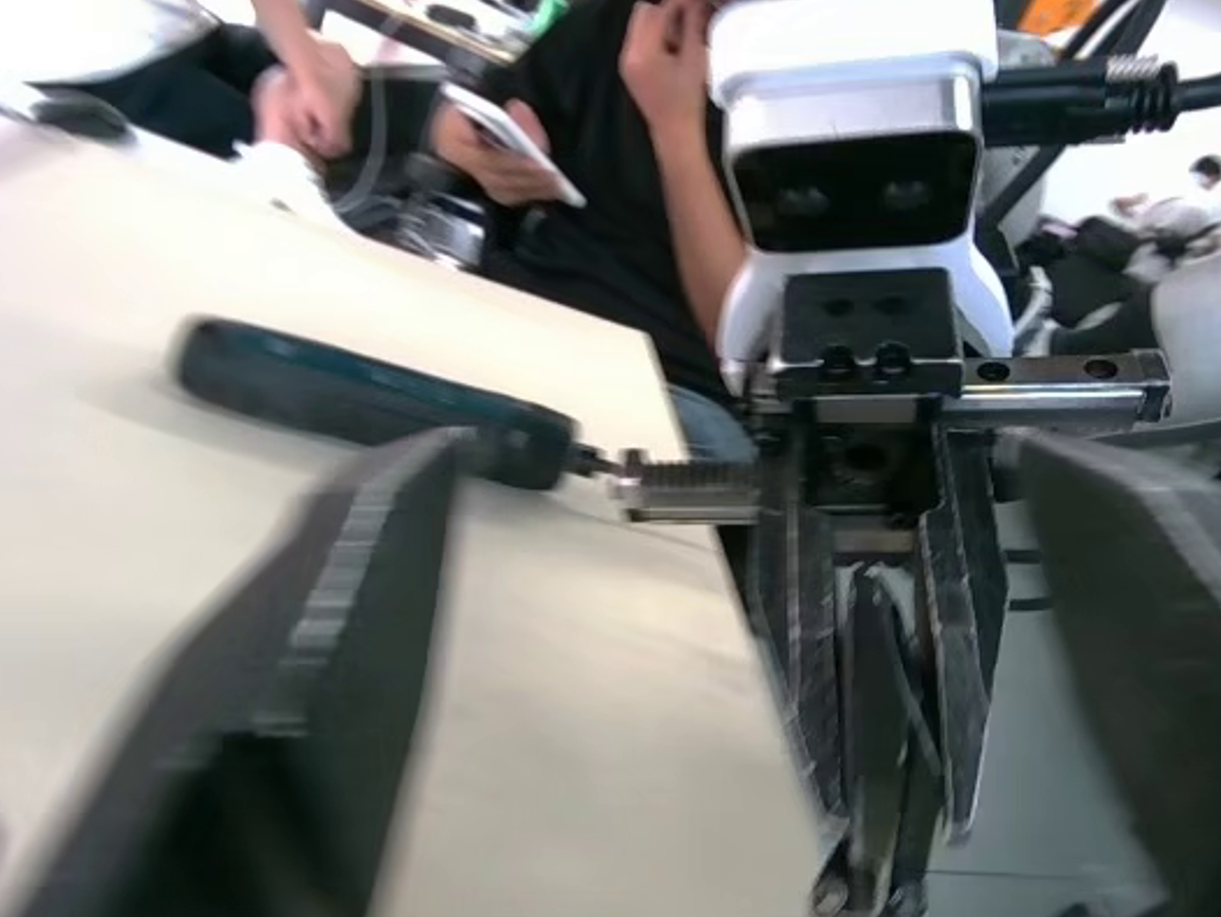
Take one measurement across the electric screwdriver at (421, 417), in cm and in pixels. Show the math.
Actual size: about 16.8 cm
Edges: (180, 349), (573, 461)
Apparent size = sqrt((573 - 180)^2 + (461 - 349)^2) = 409 px
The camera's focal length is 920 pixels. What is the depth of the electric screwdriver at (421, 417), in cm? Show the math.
Depth = focal length * actual size / apparent size = 920 * 16.8 / 409 = 37.8 cm
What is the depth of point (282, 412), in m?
0.379
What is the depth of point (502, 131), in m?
1.010
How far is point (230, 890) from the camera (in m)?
0.062
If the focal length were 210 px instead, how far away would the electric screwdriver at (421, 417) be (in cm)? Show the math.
Depth = focal length * actual size / apparent size = 210 * 16.8 / 409 = 8.6 cm
